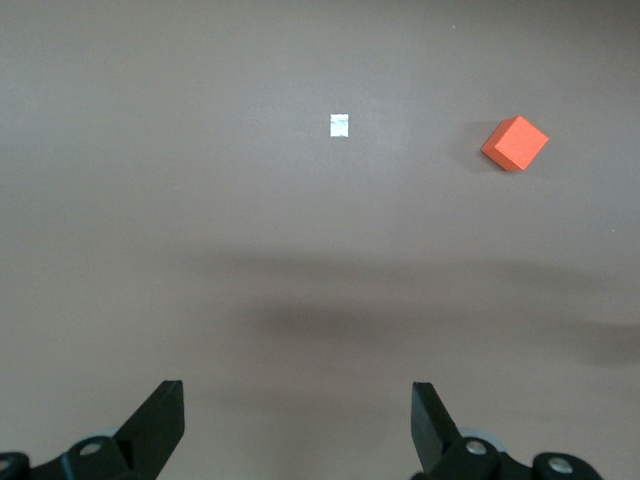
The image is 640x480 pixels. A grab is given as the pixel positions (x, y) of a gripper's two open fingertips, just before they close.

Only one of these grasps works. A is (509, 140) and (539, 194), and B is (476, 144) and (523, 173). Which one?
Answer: B

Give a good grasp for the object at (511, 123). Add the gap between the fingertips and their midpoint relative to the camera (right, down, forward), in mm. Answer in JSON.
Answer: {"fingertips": [[502, 174], [509, 114]], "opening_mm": 77, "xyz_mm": [241, -132, 508]}

